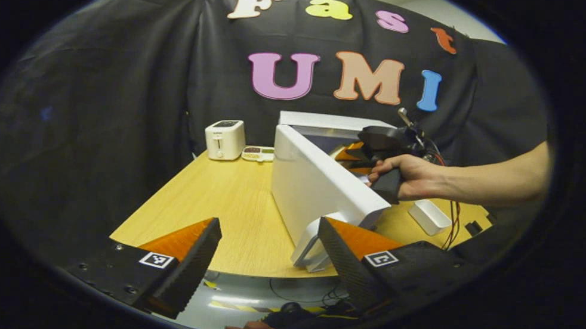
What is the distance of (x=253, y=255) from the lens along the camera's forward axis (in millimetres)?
342

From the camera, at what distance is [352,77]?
2.520 feet

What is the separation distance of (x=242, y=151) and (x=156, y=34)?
0.727 metres

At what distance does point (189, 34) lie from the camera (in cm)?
60.0

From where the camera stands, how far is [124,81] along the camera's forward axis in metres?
0.414

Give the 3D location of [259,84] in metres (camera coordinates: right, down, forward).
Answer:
(-0.145, -0.413, 0.783)

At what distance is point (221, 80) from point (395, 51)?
2.930 ft

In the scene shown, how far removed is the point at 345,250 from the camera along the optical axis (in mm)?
97

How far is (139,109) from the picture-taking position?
531 millimetres

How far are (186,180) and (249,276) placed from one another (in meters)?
0.442

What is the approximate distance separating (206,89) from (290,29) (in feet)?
1.700

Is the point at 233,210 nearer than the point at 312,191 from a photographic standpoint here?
No

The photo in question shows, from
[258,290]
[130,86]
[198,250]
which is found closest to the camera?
[198,250]

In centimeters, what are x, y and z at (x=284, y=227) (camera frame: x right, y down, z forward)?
(-1.7, 17.4, 43.7)

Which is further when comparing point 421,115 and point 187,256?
point 421,115

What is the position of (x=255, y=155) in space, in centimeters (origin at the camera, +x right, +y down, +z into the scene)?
(-15.6, -4.1, 78.9)

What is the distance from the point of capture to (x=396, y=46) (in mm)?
682

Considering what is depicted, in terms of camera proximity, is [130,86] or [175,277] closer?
[175,277]

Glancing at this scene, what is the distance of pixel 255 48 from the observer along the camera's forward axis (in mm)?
694

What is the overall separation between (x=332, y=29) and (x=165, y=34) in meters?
0.747

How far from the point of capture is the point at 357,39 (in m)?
0.671

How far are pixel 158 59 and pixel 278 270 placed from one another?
0.915 metres

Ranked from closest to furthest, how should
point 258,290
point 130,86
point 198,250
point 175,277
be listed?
point 175,277 < point 198,250 < point 258,290 < point 130,86
